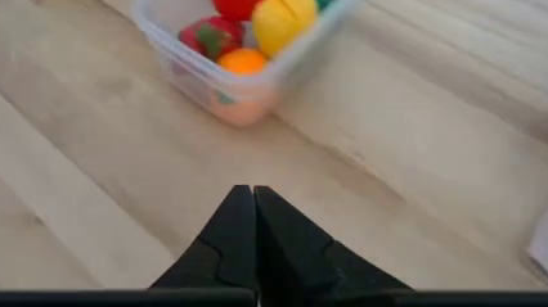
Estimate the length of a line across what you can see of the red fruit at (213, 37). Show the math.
Actual size ≈ 3.2 cm
Endpoints: (203, 18), (223, 54)
Size in the image = √((223 - 203)² + (54 - 18)²) = 41 px
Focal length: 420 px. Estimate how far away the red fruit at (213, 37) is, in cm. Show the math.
Depth = focal length · actual size / size in the image = 420 · 3.2 / 41 = 32.8 cm
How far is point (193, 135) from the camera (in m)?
0.340
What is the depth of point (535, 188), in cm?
30.0
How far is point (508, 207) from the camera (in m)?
0.294
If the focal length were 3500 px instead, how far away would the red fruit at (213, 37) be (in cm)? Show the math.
Depth = focal length · actual size / size in the image = 3500 · 3.2 / 41 = 273.2 cm
